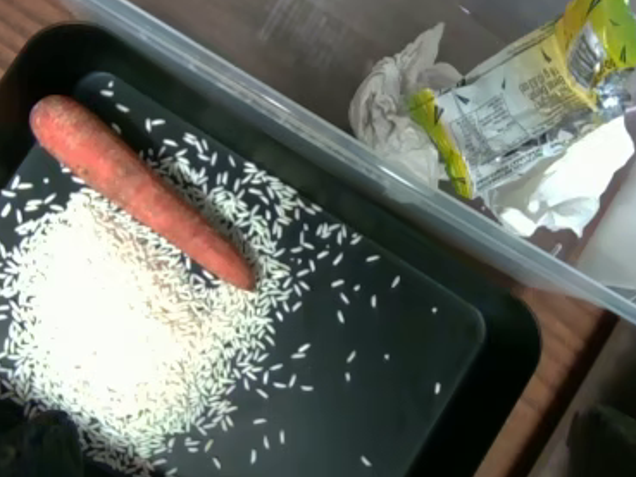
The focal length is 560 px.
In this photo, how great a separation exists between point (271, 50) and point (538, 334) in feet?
0.63

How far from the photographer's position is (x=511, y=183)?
25.5cm

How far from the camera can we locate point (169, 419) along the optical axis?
280 millimetres

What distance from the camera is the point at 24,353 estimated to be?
0.27 meters

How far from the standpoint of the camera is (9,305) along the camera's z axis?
27.1 cm

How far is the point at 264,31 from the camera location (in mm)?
288

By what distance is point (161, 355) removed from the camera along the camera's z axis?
27.7cm

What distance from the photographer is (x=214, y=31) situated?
0.935ft

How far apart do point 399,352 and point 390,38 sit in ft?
0.55

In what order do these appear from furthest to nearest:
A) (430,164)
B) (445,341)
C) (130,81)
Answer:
1. (445,341)
2. (130,81)
3. (430,164)

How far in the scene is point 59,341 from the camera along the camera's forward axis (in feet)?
0.90

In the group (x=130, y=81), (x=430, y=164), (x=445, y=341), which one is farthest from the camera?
(x=445, y=341)

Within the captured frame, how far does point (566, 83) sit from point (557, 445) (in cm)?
19.4

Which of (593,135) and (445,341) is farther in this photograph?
(445,341)

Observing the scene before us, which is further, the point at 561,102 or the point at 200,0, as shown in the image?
the point at 200,0

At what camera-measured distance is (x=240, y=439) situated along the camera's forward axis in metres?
0.28

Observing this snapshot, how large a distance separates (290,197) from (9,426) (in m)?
0.18

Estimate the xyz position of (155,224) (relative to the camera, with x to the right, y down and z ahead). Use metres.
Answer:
(-0.076, -0.006, 0.262)

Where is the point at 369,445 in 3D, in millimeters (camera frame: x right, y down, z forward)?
(27, 109, 294)

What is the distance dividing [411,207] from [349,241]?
4.3 centimetres

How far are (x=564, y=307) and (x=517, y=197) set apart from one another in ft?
0.31

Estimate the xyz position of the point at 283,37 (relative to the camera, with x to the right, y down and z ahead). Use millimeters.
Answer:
(-18, -104, 290)
